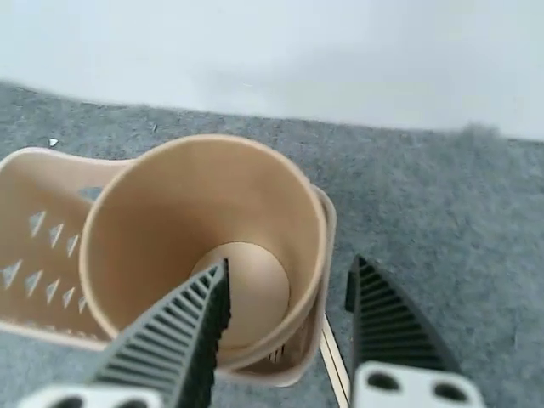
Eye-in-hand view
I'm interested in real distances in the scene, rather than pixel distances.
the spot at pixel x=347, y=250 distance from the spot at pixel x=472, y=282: 91 millimetres
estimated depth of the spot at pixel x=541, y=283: 273 millimetres
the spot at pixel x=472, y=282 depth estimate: 280 millimetres
